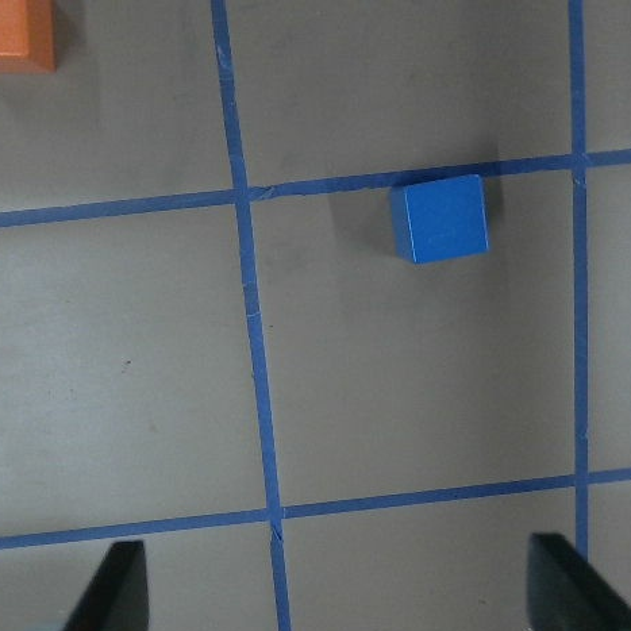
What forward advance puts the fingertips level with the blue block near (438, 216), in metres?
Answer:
0.244 metres or so.
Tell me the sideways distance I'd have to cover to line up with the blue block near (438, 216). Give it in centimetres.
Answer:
Roughly 8.1 centimetres to the right.
